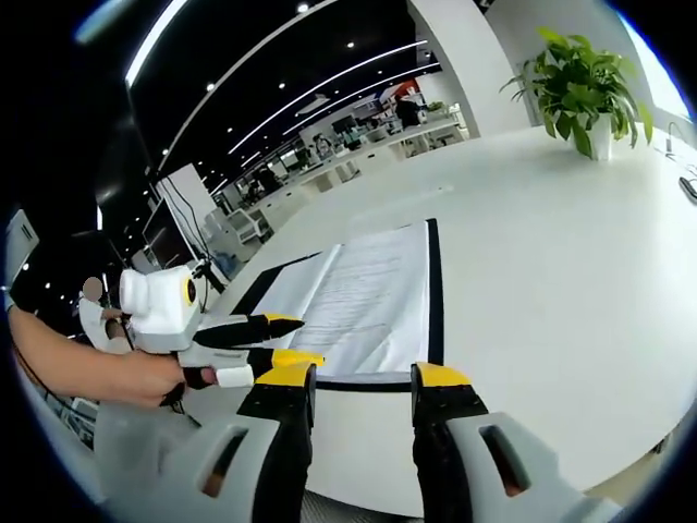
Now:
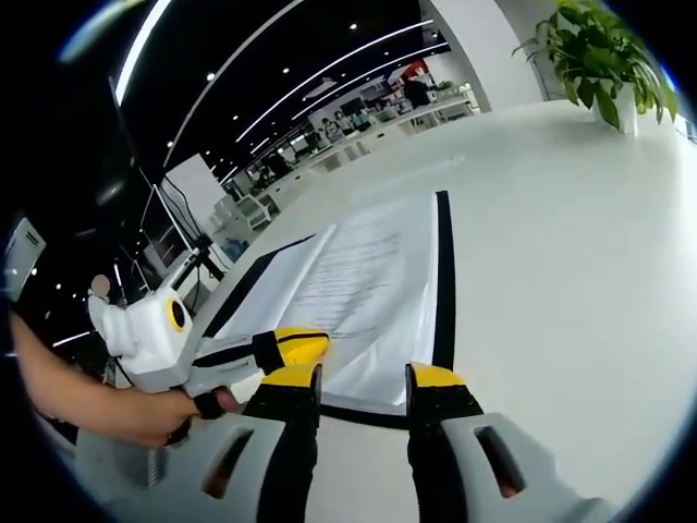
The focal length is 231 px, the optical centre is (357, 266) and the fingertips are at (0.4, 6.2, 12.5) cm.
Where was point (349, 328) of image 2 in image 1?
[363, 325]
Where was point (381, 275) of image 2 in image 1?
[387, 286]
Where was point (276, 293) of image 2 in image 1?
[292, 300]
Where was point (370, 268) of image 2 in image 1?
[377, 281]
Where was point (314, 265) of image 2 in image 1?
[325, 278]
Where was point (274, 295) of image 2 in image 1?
[291, 302]
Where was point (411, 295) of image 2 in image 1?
[412, 304]
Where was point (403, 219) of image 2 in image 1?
[400, 243]
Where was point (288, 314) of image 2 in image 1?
[307, 316]
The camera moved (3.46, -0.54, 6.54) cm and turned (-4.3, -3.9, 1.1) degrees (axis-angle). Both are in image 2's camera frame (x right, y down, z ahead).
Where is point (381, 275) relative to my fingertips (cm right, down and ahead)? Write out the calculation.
Same point in image 1: (387, 286)
Lens distortion: small
With the camera's turn undone = (387, 286) rotated by (4.3, 3.9, -1.1) degrees = (403, 268)
Shift in x = 403 - 381 = 22 px
Pixels from centre = 403 - 357 = 46 px
Depth = (focal length * move right - pixels from centre * move ahead) / shift = (231 * 3.46 - 46 * 6.54) / 22 = (799.26 - 300.84) / 22 = 498.42 / 22 = 22.7 cm
Right of the camera = (x - centre x) * depth / focal length = (381 - 357) * 22.7 / 231 = 2.4 cm
Down from the camera = (y - centre y) * depth / focal length = (275 - 266) * 22.7 / 231 = 0.9 cm
Offset = (right, down, depth) - fingertips = (2.4, 0.9, 22.7) - (0.4, 6.2, 12.5) = (2.0, -5.3, 10.2) cm
Between the fingers? no
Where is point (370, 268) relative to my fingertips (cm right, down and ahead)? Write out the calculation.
Same point in image 1: (377, 281)
Lens distortion: small
With the camera's turn undone = (377, 281) rotated by (4.3, 3.9, -1.1) degrees = (393, 263)
Shift in x = 393 - 370 = 23 px
Pixels from centre = 393 - 357 = 36 px
Depth = (focal length * move right - pixels from centre * move ahead) / shift = (231 * 3.46 - 36 * 6.54) / 23 = (799.26 - 235.44) / 23 = 563.82 / 23 = 24.5 cm
Right of the camera = (x - centre x) * depth / focal length = (370 - 357) * 24.5 / 231 = 1.4 cm
Down from the camera = (y - centre y) * depth / focal length = (268 - 266) * 24.5 / 231 = 0.2 cm
Offset = (right, down, depth) - fingertips = (1.4, 0.2, 24.5) - (0.4, 6.2, 12.5) = (1.0, -6.0, 12.0) cm
Between the fingers? no
